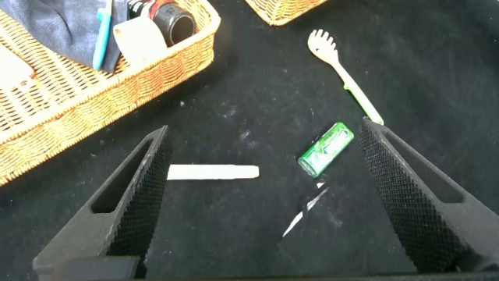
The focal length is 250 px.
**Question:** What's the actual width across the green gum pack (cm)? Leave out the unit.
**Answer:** 3.0

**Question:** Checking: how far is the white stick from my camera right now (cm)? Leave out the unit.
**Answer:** 28.6

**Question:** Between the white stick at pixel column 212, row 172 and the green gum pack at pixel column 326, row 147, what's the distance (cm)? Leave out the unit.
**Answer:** 14.6

